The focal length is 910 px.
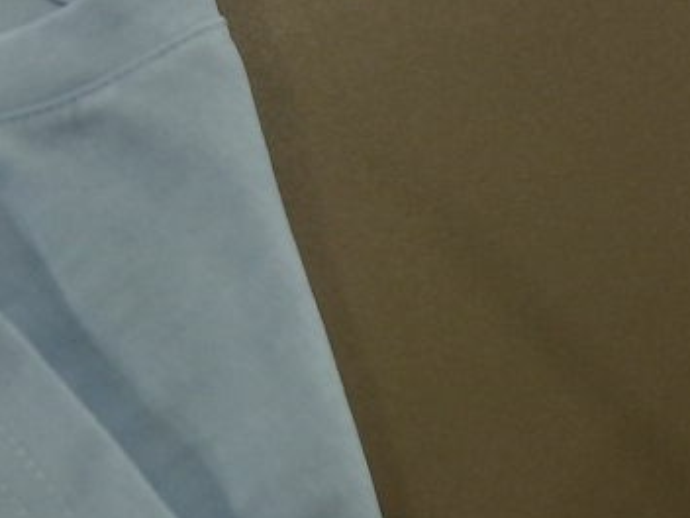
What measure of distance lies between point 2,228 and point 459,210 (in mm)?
87

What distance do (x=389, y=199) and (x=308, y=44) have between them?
36 millimetres

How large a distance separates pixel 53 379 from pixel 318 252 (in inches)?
2.11

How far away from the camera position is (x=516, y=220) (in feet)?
0.569

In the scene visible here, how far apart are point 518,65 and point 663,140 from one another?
0.103 ft

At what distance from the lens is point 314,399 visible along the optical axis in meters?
0.164

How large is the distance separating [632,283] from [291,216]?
0.065m

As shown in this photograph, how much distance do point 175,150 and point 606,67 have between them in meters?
0.087

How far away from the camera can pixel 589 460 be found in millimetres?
164

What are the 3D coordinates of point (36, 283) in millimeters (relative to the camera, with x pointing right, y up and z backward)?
(-57, -5, -167)

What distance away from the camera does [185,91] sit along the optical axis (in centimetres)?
17.4

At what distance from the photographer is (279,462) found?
161 mm

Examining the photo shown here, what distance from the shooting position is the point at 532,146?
177mm

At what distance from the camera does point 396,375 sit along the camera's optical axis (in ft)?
0.545

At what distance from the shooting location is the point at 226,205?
171 mm

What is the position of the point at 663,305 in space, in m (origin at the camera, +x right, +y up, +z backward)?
(0.059, -0.008, -0.170)

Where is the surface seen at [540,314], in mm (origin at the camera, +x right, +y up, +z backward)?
(36, -10, -169)

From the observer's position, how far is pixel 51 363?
0.164 metres
